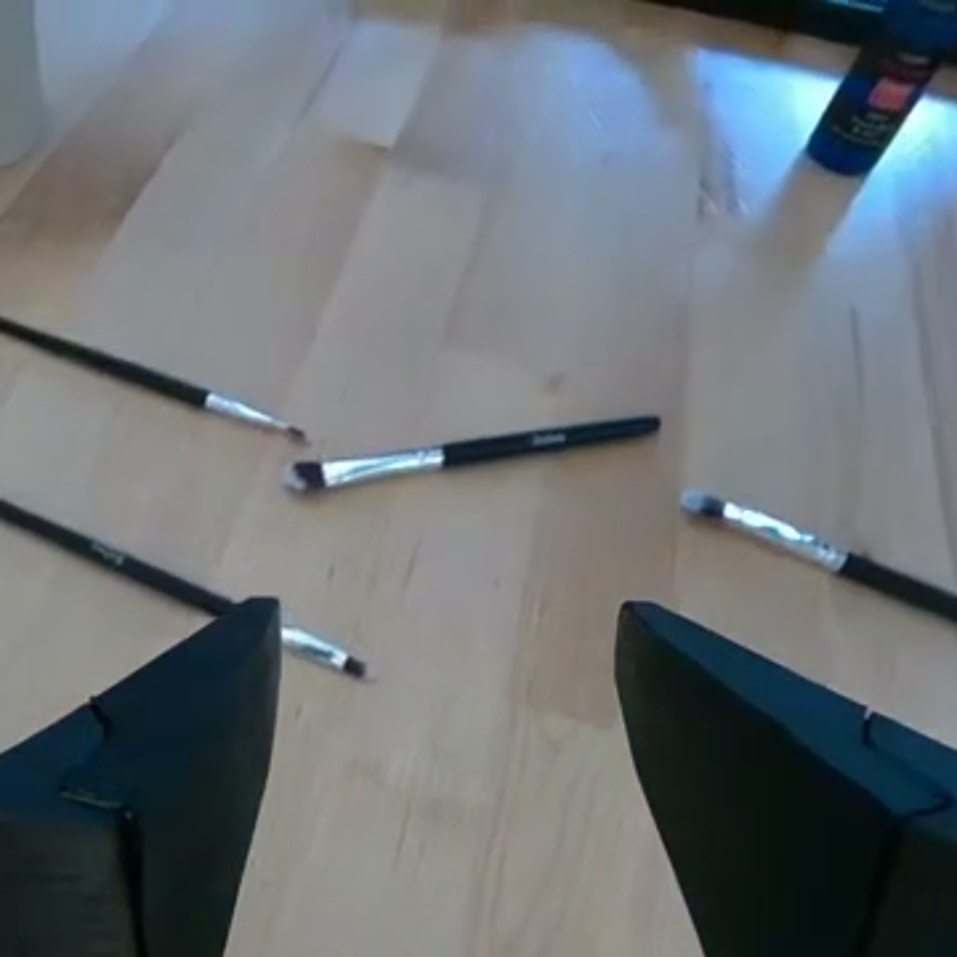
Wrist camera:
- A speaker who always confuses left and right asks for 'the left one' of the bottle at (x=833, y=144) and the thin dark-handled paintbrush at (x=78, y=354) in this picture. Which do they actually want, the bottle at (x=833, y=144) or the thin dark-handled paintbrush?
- The bottle.
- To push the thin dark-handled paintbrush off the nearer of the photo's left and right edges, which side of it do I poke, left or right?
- Right.
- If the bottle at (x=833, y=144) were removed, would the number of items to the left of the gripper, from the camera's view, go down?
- No.
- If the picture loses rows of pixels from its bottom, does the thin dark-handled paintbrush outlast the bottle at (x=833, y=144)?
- No.
